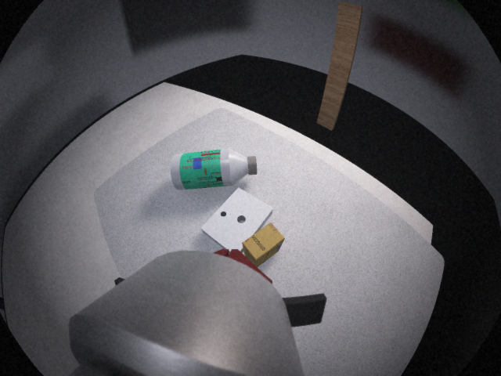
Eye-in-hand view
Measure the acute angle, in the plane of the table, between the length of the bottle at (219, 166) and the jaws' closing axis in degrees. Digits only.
5
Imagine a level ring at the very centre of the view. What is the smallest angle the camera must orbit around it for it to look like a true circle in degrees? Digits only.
36
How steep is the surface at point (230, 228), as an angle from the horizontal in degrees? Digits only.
0
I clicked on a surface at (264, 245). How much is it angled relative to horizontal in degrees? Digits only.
0
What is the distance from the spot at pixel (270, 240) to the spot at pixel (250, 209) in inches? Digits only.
2.9
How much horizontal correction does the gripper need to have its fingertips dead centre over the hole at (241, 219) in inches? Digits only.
2.3
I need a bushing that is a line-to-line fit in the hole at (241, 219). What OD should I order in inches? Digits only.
0.5
